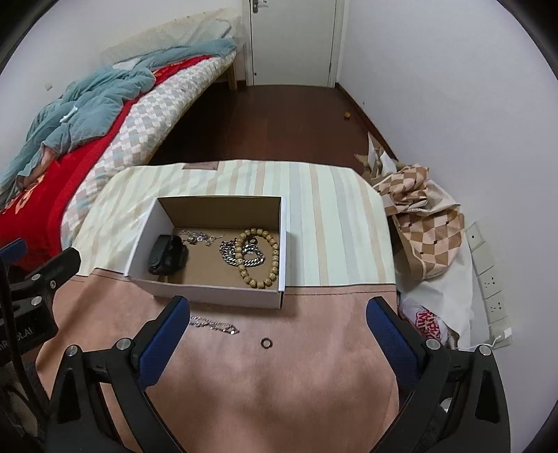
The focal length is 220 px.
Query: Given the spot at pixel [420, 209] and the spot at pixel [326, 207], return the one closer to the camera.
A. the spot at pixel [420, 209] B. the spot at pixel [326, 207]
Result: B
Query: From the spot at pixel [186, 229], how far is the spot at pixel [221, 135]?
A. 46.5 in B. 67.8 in
Result: A
Query: The spot at pixel [435, 185] from the spot at pixel [400, 255], distance?
A. 6.6 in B. 12.7 in
Result: B
Query: Distance, the spot at pixel [326, 207] to the spot at pixel [296, 256]?
A. 0.6 in B. 1.1 in C. 2.1 in D. 4.0 in
Result: D
Query: Estimate the distance between the camera and the spot at pixel [400, 255].
A. 15.2 in B. 42.2 in C. 25.3 in D. 9.1 in
Result: C
Query: Find out if the spot at pixel [221, 135] is farther than 100 in from the camera
A. Yes B. No
Result: B
